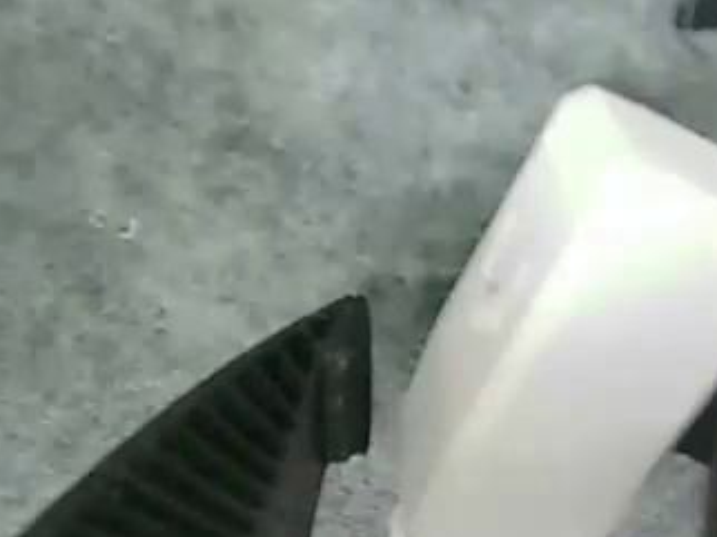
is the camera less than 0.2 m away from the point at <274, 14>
yes
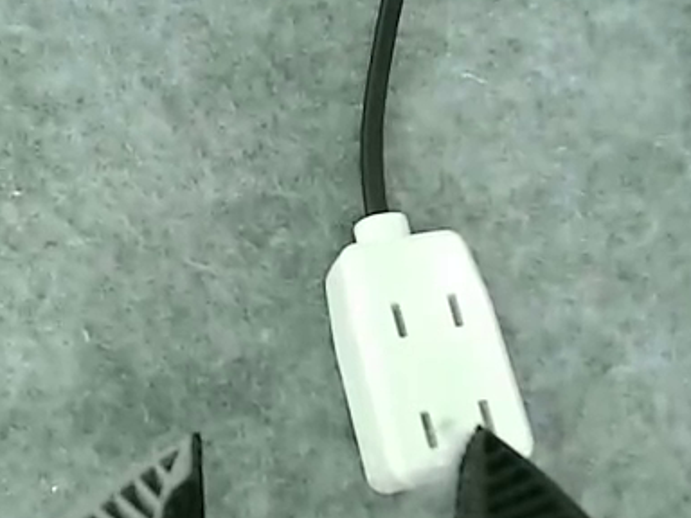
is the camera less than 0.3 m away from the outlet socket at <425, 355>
yes
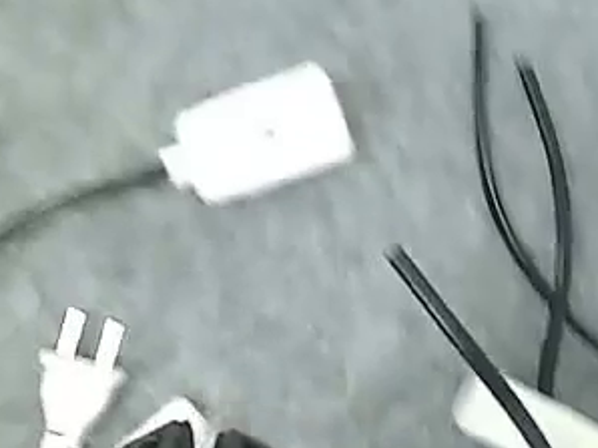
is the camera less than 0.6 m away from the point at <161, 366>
yes
